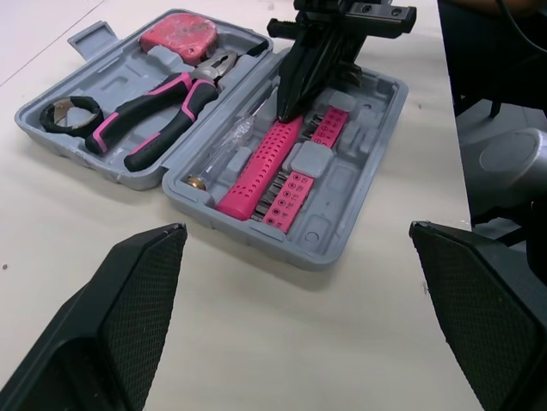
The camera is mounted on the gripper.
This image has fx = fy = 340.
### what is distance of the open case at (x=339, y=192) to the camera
Approx. 0.226 m.

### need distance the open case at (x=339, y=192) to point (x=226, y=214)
Approx. 0.076 m.

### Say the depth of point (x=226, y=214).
Approx. 0.203 m.

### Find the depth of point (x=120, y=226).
Approx. 0.211 m.

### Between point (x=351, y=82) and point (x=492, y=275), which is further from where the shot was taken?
Point (x=351, y=82).

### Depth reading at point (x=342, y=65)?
Approx. 0.265 m.

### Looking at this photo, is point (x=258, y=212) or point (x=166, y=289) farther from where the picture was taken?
Point (x=258, y=212).

